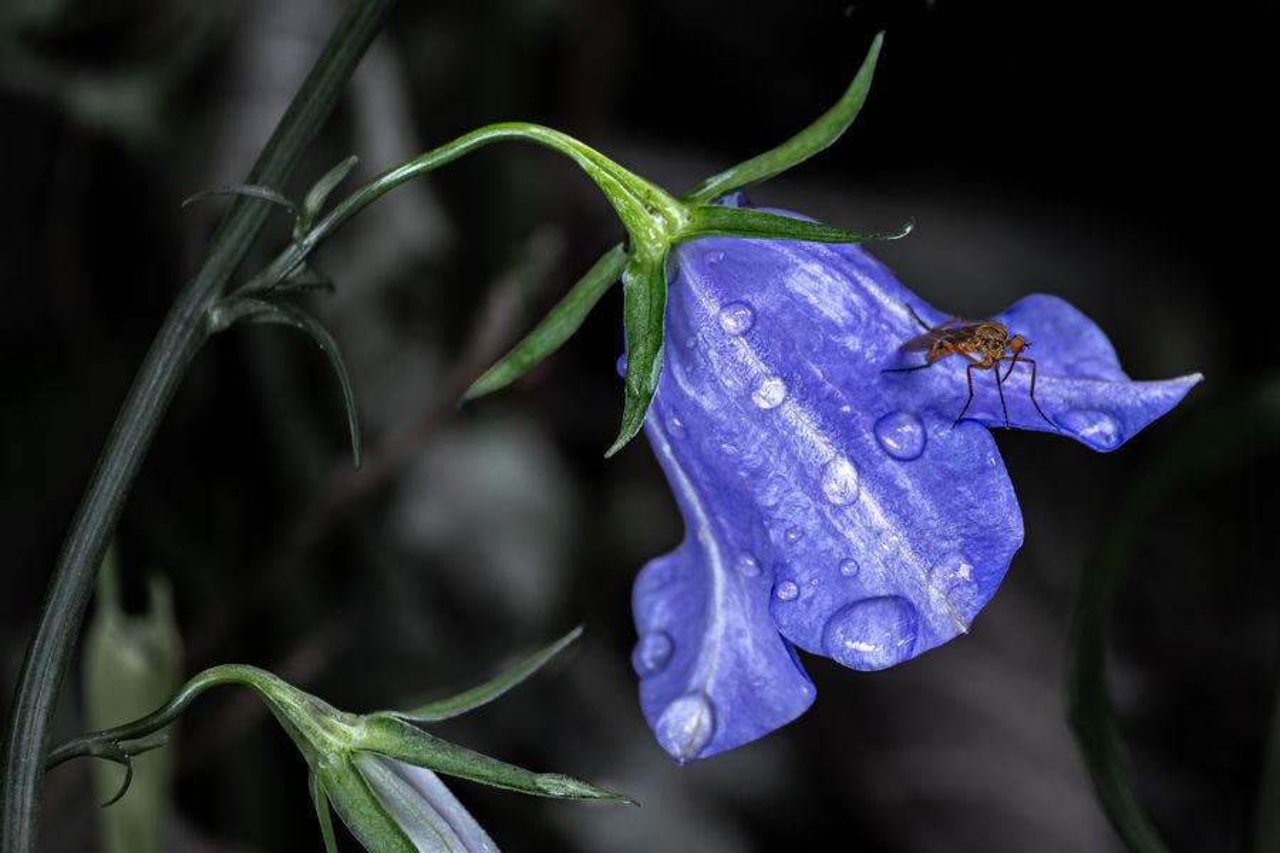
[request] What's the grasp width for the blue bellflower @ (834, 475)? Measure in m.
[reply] 0.019
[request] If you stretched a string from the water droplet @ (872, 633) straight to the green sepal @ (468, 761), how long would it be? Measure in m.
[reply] 0.013
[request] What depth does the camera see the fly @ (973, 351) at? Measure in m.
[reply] 0.070
